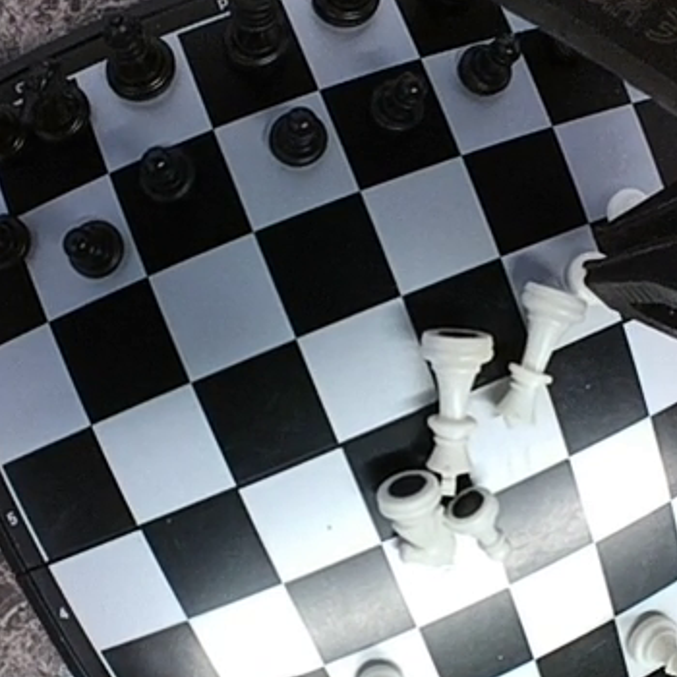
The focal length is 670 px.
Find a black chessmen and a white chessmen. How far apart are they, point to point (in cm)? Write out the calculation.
Black chessmen: at (140, 66), depth ≈ 15.4 cm
White chessmen: at (554, 310), depth ≈ 17.4 cm
Difference across the image ≈ 12.7 cm
Depth difference = 17.4 - 15.4 = 2.0 cm
Straight-line distance = √(difference across the image² + depth difference²) = √(12.7² + 2.0²) = 12.9 cm
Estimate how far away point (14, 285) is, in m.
0.169
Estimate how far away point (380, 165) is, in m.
0.179
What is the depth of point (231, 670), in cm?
19.0
